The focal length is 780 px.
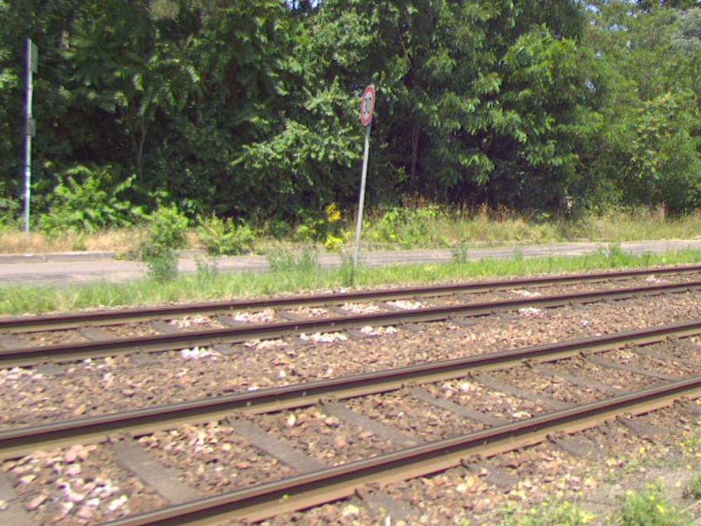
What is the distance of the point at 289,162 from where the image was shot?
57.4 feet

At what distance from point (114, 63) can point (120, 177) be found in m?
3.43

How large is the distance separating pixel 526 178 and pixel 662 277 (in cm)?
980

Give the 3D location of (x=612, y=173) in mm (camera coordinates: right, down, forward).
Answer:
(9739, -3177, 28223)

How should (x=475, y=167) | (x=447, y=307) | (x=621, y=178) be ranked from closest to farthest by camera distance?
(x=447, y=307) → (x=475, y=167) → (x=621, y=178)

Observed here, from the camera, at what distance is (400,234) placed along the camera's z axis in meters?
20.1

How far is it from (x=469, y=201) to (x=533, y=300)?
45.2 feet

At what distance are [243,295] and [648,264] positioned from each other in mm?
8986

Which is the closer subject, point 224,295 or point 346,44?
point 224,295

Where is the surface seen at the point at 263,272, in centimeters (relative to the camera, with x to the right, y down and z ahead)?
(-122, 13, 1139)

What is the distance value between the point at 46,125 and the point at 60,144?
87 cm

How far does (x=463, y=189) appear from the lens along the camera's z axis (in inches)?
950

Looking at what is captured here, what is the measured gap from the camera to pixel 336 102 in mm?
17610

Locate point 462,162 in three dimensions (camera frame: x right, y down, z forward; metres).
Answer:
(3.15, -2.70, 21.59)

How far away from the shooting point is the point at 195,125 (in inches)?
683

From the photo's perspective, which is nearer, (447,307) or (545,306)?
(447,307)

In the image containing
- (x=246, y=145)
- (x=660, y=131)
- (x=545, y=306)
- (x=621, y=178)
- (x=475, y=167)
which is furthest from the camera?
(x=660, y=131)

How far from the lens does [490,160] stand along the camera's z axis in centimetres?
2170

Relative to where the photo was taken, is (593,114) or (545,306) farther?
(593,114)

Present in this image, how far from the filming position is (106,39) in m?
16.9

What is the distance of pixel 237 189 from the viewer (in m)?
18.5

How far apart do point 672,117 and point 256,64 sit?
16.9 metres

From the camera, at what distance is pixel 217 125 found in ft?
60.0
